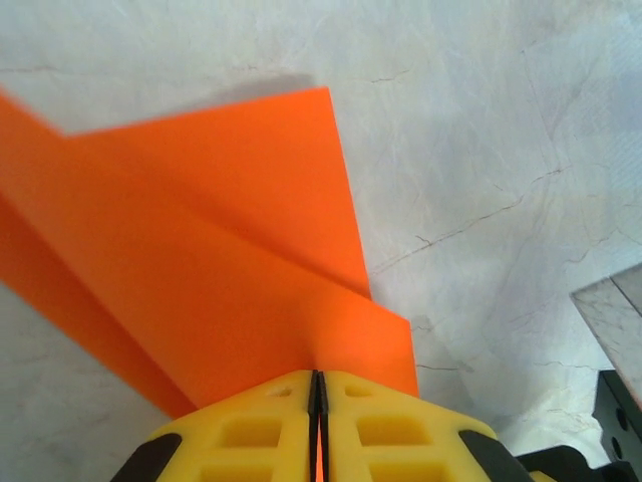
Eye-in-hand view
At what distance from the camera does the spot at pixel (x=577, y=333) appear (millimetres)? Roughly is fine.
207mm
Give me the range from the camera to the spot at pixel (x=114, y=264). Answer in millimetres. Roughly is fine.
75mm
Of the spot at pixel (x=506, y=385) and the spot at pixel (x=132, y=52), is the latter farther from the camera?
nope
